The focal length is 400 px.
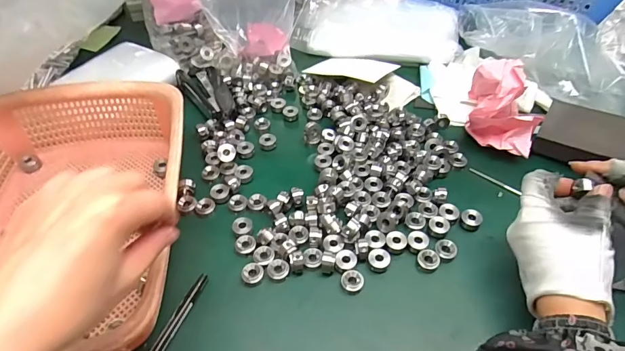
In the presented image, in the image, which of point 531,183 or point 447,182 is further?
point 447,182

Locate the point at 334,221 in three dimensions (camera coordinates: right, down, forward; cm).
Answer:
(2.1, 4.4, 38.2)

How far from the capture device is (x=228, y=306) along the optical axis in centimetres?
34.6

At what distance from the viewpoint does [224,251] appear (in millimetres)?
382

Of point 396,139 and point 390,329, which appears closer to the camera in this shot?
point 390,329

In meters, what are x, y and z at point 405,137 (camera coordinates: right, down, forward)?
(0.108, -0.044, 0.466)

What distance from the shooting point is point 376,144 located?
1.454ft

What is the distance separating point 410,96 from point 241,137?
0.227 metres

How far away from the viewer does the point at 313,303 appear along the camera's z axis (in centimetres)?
34.8

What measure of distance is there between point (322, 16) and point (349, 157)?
0.918 feet

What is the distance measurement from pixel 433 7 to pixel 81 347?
0.625 meters

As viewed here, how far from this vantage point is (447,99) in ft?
1.691

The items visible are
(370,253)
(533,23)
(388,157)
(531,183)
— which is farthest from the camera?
(533,23)

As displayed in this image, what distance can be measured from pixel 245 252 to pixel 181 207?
0.090 m

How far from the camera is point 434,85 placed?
21.02 inches

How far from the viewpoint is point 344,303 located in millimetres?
346

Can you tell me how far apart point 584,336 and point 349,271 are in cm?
17.2

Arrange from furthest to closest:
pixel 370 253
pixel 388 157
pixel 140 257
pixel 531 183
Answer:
pixel 388 157 > pixel 370 253 > pixel 531 183 > pixel 140 257

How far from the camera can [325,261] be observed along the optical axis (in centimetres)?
35.4

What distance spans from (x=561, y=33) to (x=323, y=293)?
421 millimetres

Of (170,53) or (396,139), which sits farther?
(170,53)

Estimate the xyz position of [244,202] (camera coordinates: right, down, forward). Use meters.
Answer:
(-0.070, 0.028, 0.413)

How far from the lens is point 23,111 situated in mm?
427
